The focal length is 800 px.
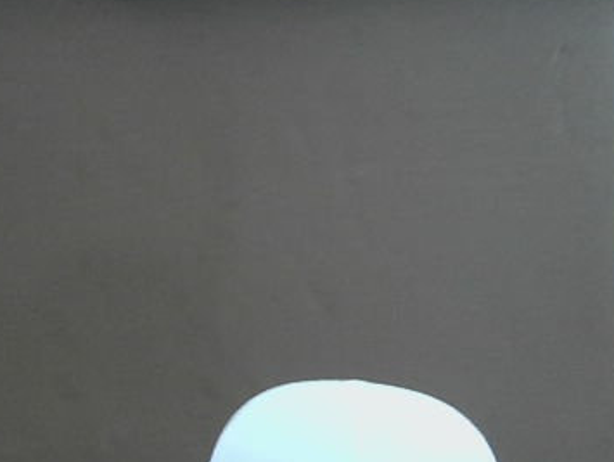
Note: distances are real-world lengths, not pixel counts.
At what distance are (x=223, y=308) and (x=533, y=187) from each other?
0.11m

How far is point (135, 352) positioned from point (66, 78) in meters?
0.09

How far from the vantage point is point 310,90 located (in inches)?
10.20

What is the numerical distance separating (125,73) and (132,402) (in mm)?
103

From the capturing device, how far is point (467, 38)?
0.870 feet

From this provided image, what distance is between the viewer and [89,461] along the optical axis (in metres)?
0.24

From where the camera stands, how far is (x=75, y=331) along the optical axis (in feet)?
0.81

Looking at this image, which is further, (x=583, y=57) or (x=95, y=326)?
(x=583, y=57)

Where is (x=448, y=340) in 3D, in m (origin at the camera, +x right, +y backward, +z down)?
(0.045, -0.258, 0.034)

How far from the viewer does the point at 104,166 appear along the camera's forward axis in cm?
25.1

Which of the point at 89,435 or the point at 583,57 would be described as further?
the point at 583,57

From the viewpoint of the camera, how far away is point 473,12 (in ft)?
0.87

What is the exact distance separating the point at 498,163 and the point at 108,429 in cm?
14.9

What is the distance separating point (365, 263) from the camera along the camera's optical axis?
25.7 cm

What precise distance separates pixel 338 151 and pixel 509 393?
94 millimetres

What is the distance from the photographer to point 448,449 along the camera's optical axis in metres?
0.15

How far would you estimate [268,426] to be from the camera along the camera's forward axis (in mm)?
155

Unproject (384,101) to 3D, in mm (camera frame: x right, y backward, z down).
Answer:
(25, -261, -42)

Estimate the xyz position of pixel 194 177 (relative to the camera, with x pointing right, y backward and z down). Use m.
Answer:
(-0.036, -0.254, -0.017)

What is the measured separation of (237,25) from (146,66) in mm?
33
